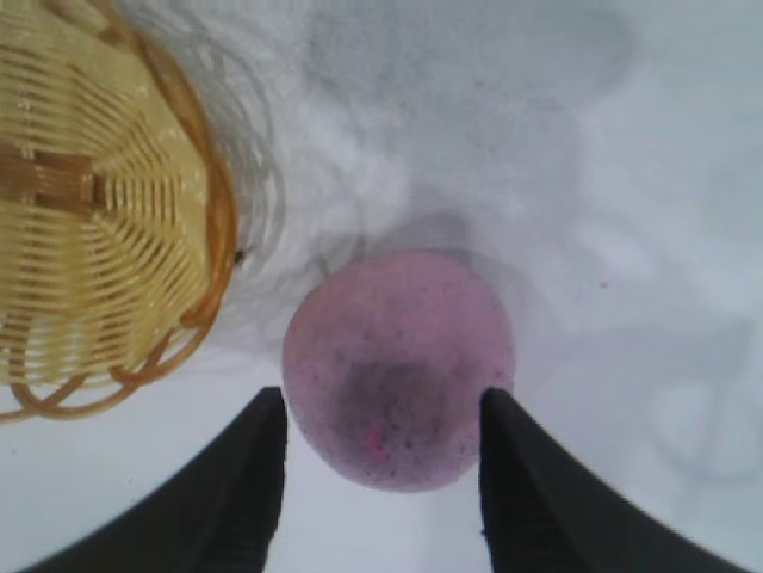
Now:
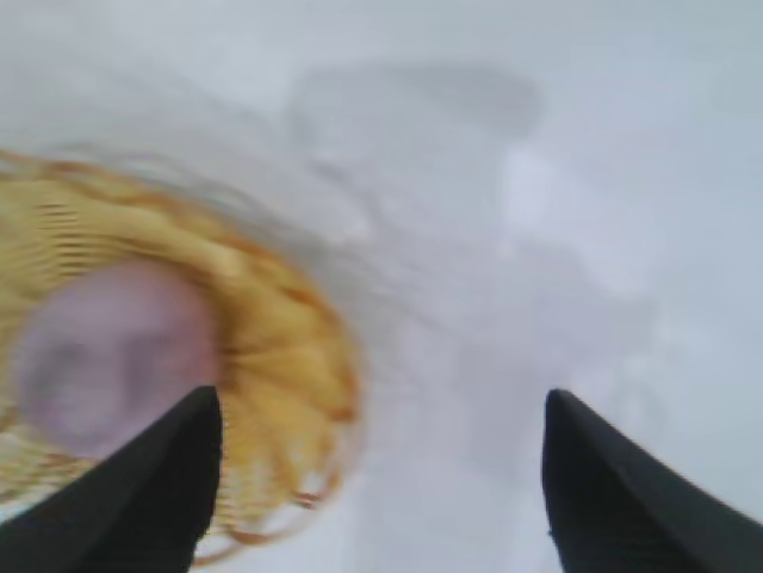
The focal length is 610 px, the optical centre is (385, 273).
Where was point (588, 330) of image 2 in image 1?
[529, 66]
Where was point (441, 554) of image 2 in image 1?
hidden
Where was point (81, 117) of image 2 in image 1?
out of view
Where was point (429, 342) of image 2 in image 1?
[326, 119]
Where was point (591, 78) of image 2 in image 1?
out of view
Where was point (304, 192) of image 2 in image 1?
out of view
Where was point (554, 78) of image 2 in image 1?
out of view
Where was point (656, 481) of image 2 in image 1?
on the gripper
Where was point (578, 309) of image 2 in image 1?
[512, 39]
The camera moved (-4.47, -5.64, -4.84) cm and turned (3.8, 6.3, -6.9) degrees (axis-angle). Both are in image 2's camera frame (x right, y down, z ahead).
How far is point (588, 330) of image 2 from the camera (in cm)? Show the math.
In image 1: (529, 66)
Lens distortion: small
Without the rotation = (529, 66) rotated by (-3.8, -6.3, 6.9) degrees = (478, 128)
Disparity in y = 128 - 330 = -202 px
Pixels from centre = 128 - 273 = -145 px
Depth = (focal length × move down - pixels from centre × move ahead) / disparity = (610 × (-5.64) - (-145) × (-4.84)) / (-202) = (-3440.4 - 701.8) / (-202) = -4142.2 / (-202) = 20.5 cm
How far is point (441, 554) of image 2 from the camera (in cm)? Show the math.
In image 1: hidden, so can't triangulate
Estimated depth ≈ 22.5 cm
